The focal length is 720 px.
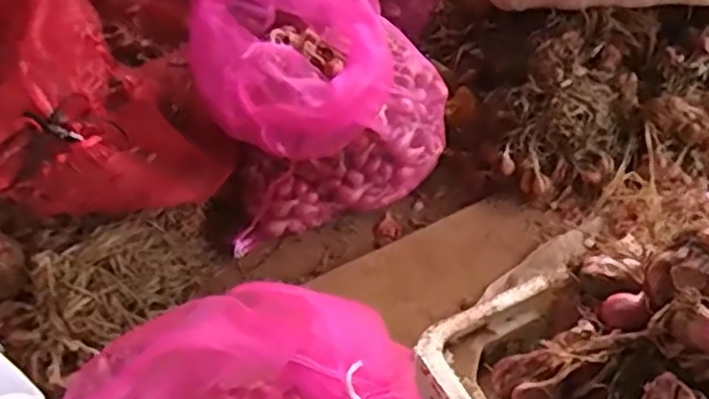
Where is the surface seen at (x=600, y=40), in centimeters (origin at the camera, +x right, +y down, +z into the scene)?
(45.5, -29.2, 129.8)

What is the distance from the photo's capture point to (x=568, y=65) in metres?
1.24

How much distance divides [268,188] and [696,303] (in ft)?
2.61

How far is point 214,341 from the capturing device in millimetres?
712

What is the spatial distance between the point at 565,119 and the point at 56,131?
734 mm

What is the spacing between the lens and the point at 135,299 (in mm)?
980

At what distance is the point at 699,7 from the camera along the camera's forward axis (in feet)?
4.24

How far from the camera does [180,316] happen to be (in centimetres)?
71.1

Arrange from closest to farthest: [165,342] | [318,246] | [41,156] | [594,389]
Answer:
[594,389], [165,342], [41,156], [318,246]

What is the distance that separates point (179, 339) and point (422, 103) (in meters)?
0.55

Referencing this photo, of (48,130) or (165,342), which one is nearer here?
(165,342)

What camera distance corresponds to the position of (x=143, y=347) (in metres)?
0.69

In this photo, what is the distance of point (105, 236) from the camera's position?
996 mm

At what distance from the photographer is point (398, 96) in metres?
1.04

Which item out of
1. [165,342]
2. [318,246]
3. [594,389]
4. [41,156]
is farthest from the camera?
[318,246]

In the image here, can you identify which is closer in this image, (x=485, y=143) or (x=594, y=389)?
(x=594, y=389)

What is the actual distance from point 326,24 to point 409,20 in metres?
0.32

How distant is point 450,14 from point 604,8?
0.33 m

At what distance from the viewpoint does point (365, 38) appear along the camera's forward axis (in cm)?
97.2

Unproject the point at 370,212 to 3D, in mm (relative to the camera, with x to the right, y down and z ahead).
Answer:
(29, 22, 1159)

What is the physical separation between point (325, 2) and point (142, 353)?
618 mm

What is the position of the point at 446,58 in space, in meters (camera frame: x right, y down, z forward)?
(0.184, -0.274, 1.403)
